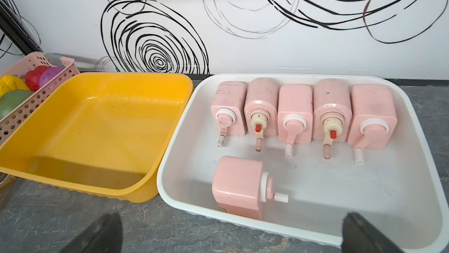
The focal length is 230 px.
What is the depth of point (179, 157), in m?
0.375
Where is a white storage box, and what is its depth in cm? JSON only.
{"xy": [391, 189], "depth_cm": 32.6}
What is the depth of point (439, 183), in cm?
25.7
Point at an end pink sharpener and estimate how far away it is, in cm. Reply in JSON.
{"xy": [243, 185], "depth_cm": 29.3}
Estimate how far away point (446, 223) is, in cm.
23.2
